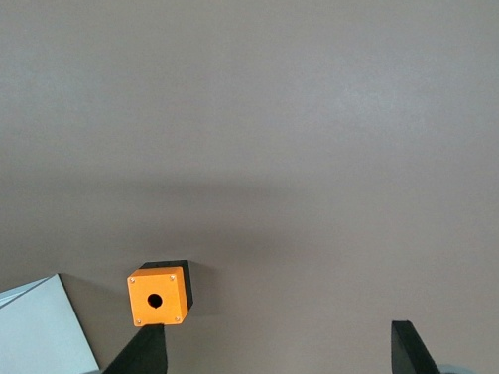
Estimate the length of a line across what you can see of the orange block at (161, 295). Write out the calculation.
True size ~ 8.0 cm
Edges: (130, 298), (187, 294)
Size in the image = sqrt((187 - 130)**2 + (298 - 294)**2) = 57 px
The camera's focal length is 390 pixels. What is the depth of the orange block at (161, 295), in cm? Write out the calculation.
Distance = focal length * true size / size in the image = 390 * 8.0 / 57 = 54.7 cm
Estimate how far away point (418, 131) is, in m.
0.586
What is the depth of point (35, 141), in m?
0.583
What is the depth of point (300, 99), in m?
0.578
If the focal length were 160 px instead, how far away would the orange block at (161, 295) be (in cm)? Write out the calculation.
Distance = focal length * true size / size in the image = 160 * 8.0 / 57 = 22.5 cm
